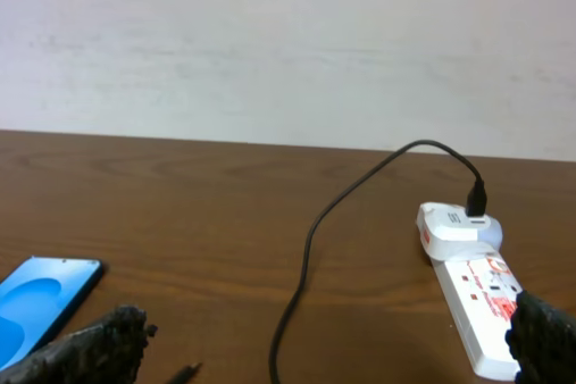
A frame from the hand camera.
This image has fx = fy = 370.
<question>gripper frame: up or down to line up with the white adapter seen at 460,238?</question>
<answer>down</answer>
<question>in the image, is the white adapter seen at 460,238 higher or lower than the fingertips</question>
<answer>higher</answer>
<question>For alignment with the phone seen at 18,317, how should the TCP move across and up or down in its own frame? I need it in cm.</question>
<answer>left: 22.9cm, down: 12.4cm</answer>
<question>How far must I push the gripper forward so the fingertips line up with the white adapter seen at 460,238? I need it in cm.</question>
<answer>~22.5cm</answer>
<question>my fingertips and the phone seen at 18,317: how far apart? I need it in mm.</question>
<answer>~297mm</answer>
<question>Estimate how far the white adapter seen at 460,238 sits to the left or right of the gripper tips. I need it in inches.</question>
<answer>right: 5.2in</answer>
